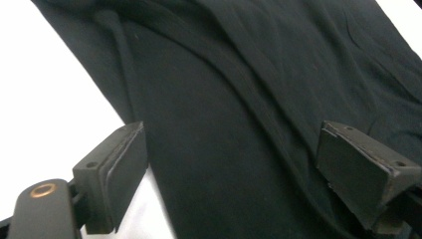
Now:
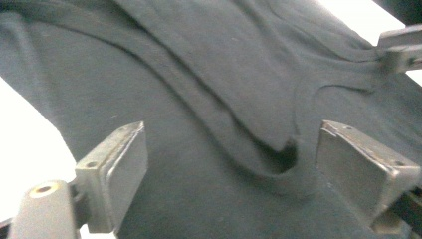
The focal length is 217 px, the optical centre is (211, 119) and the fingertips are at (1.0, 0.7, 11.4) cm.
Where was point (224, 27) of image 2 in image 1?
[306, 52]
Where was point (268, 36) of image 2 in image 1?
[345, 67]
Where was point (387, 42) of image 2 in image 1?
out of view
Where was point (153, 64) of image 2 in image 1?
[238, 86]
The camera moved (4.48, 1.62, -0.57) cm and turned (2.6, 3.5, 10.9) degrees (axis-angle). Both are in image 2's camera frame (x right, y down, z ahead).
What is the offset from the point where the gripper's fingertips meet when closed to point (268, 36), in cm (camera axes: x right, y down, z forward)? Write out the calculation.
In image 1: (345, 67)
Lens distortion: small
Without the rotation = (345, 67) rotated by (-2.6, -3.5, -10.9) degrees = (315, 57)
Disparity in x = 315 − 268 = 47 px
Pixels from centre = 315 − 211 = 104 px
Depth = (focal length × move right − pixels from centre × move ahead) / disparity = (217 × 4.48 − 104 × (-0.57)) / 47 = (972.16 − (-59.28)) / 47 = 1031.44 / 47 = 21.9 cm
Right of the camera = (x − centre x) × depth / focal length = (268 − 211) × 21.9 / 217 = 5.8 cm
Down from the camera = (y − centre y) × depth / focal length = (36 − 119) × 21.9 / 217 = -8.4 cm
From the fingertips = (right, down, depth) − fingertips = (5.8, -8.4, 21.9) − (1.0, 0.7, 11.4) = (4.8, -9.1, 10.5) cm
Is that point where the fingertips would close? no
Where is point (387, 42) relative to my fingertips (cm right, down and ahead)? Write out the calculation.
In image 1: out of view, so can't triangulate
Estimated depth ≈ 22.9 cm
Right of the camera ≈ 18.9 cm
Down from the camera ≈ -8.3 cm
From the fingertips = (right, down, depth) − fingertips = (18.9, -8.3, 22.9) − (1.0, 0.7, 11.4) = (17.9, -9.0, 11.5) cm
Is that point where the fingertips would close? no
